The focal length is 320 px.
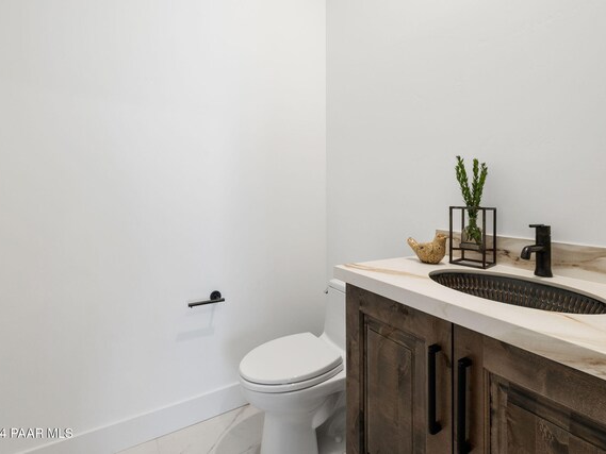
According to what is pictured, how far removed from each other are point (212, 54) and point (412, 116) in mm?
1074

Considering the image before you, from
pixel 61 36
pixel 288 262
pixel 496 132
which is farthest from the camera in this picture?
pixel 288 262

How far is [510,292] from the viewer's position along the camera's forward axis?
3.21 ft

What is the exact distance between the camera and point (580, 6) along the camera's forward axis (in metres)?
0.92

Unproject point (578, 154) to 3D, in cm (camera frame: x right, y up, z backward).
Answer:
(82, 22, -93)

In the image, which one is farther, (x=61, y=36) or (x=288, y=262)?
(x=288, y=262)

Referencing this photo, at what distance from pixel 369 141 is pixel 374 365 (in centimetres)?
114

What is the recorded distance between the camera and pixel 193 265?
65.5 inches

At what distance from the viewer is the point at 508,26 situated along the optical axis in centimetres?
108

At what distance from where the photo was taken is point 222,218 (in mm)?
1731

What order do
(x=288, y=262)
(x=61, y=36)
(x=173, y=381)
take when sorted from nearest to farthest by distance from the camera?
(x=61, y=36)
(x=173, y=381)
(x=288, y=262)

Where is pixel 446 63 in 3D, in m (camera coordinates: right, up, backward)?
(0.59, 0.67, -1.29)

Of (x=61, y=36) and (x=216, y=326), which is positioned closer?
(x=61, y=36)

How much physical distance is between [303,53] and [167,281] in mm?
1529

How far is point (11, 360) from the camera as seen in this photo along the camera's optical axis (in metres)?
1.30

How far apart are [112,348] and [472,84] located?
1.92 m

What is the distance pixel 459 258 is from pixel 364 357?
522 mm

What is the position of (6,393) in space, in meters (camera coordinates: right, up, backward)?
(-1.19, -0.67, -1.30)

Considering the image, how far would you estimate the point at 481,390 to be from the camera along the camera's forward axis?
0.66 meters

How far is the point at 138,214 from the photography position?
153cm

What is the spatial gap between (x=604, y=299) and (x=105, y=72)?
1.95 meters

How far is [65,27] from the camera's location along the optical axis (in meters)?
1.35

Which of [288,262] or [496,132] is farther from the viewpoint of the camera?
[288,262]
